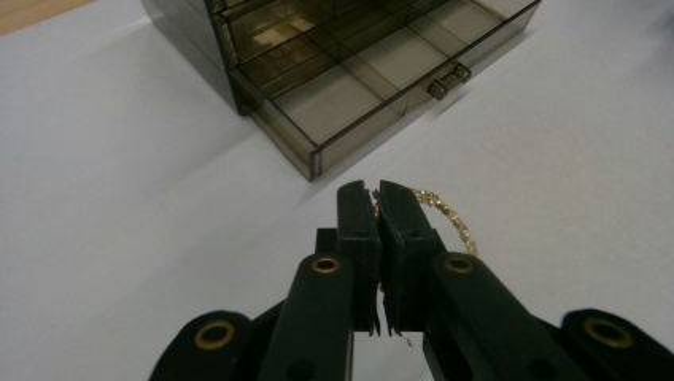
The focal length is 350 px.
Which one's nearer, point (542, 262) or the drawer box at pixel (350, 72)? Answer in JSON.

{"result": "point (542, 262)"}

